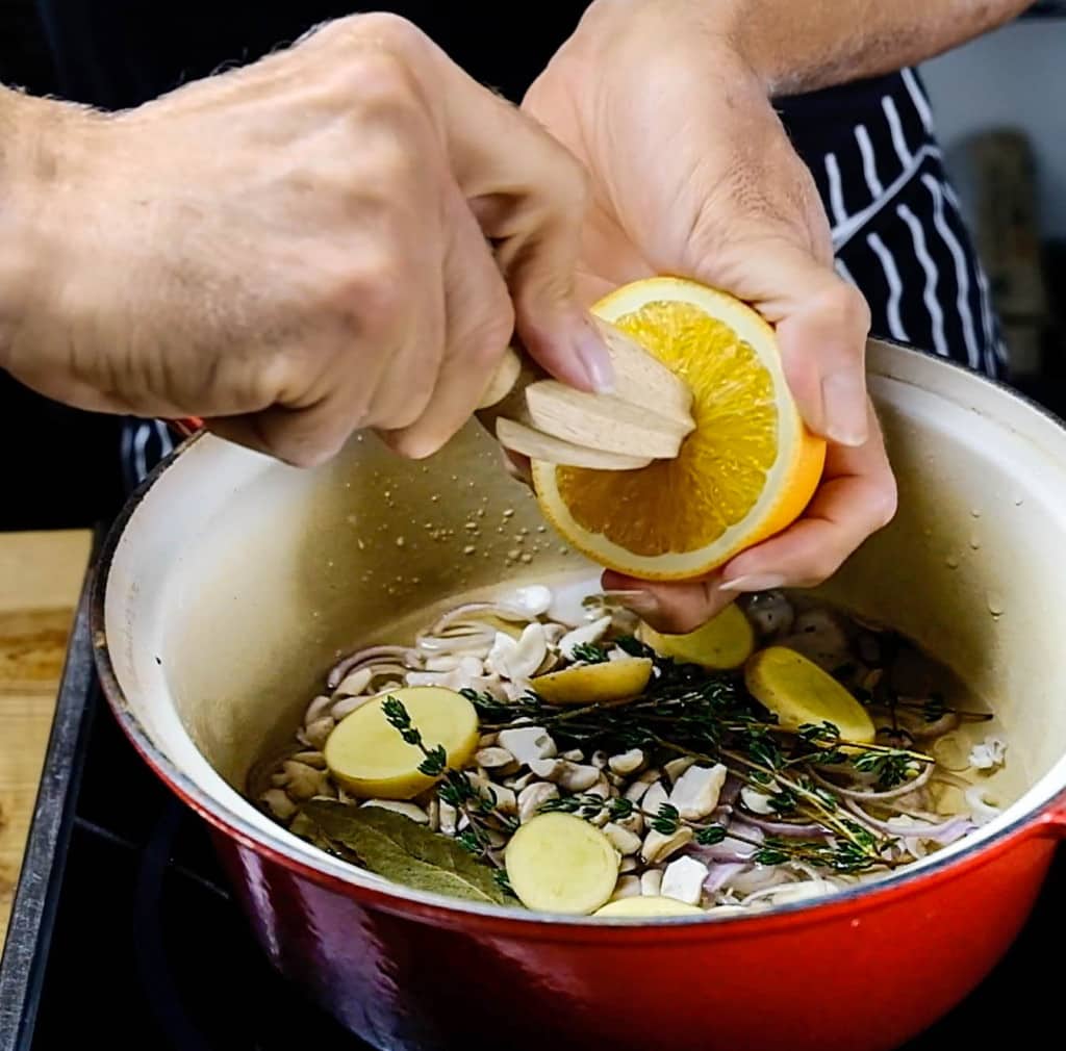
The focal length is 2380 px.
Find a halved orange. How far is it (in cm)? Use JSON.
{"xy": [711, 463], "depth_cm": 64.8}
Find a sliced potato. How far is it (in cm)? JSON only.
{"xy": [388, 751], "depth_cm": 66.2}
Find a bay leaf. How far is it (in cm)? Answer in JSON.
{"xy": [403, 850], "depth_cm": 62.2}
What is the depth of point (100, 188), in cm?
47.5
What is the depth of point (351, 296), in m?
0.484
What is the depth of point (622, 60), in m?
0.693
